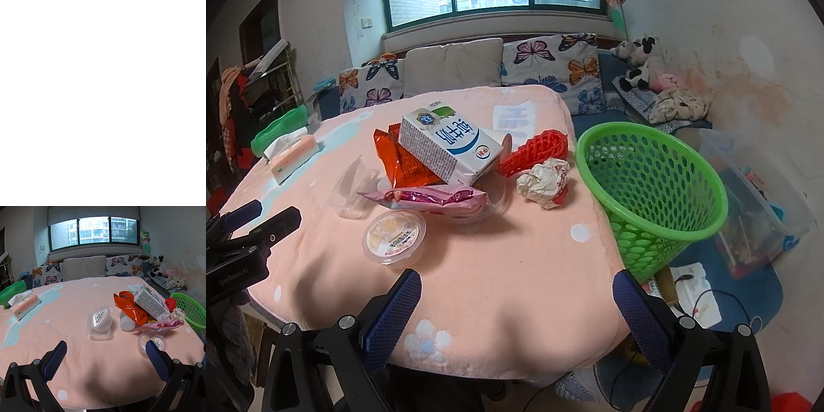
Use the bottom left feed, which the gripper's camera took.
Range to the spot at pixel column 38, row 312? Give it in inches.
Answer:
around 14.3 inches
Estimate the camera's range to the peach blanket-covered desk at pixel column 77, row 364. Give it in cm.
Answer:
around 18.3 centimeters
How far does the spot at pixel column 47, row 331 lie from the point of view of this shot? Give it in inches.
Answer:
around 10.7 inches
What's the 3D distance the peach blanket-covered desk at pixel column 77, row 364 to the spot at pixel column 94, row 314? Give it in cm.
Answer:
around 13.6 centimeters
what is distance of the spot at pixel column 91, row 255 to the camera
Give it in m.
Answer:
around 1.701 meters
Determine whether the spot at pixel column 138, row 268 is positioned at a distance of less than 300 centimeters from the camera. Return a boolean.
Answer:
true
